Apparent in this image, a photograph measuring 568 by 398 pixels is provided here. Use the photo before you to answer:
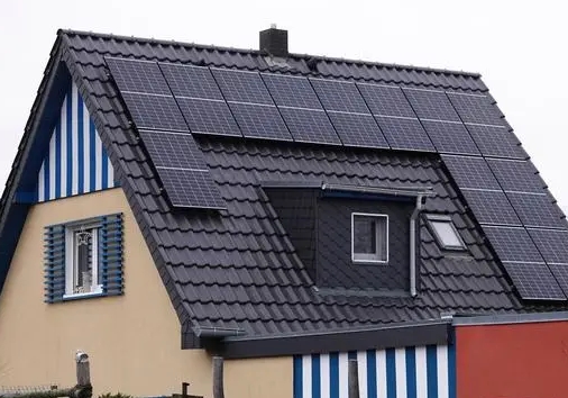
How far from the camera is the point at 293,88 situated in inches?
947

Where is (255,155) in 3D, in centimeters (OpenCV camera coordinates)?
(-39, -58, 2255)

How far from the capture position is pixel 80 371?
1460 cm

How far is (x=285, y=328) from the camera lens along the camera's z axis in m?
20.0

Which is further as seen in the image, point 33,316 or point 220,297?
point 33,316

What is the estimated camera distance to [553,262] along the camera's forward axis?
23321 millimetres

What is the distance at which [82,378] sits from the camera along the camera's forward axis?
47.6ft

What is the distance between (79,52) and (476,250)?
609cm

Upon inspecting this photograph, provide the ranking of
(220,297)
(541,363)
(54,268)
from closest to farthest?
(541,363) < (220,297) < (54,268)

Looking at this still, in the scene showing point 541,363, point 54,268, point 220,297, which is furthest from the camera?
point 54,268

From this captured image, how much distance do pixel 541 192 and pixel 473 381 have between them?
9671 mm

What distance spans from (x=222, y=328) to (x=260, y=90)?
5.20 metres

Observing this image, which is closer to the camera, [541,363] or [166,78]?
[541,363]

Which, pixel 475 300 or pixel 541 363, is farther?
pixel 475 300

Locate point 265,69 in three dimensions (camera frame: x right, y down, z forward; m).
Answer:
(-0.27, -1.88, 24.21)

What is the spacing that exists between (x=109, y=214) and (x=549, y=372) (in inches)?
350

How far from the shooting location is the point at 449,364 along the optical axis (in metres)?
15.6

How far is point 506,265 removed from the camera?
895 inches

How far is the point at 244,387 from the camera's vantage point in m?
18.5

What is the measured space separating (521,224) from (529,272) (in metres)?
1.10

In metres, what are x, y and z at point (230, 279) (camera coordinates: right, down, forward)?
(-0.65, 0.98, 20.34)

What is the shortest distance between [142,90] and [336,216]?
3088 millimetres

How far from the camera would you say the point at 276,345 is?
1790 centimetres
